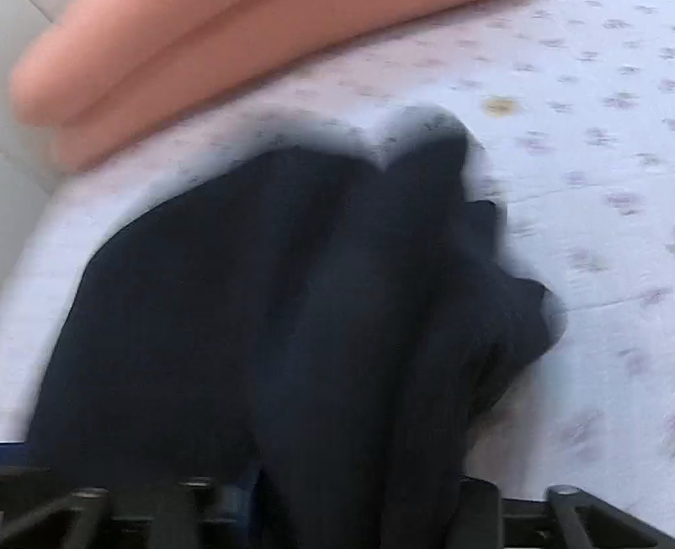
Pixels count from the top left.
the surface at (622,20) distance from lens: 28 cm
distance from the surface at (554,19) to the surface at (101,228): 46 cm
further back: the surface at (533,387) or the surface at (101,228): The surface at (101,228)
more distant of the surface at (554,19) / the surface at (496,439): The surface at (554,19)
